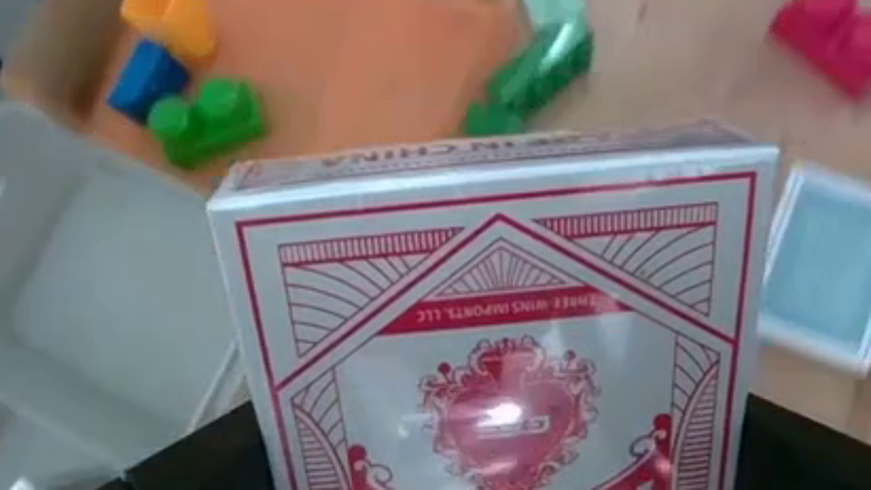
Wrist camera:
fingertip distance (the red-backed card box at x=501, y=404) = 22 mm
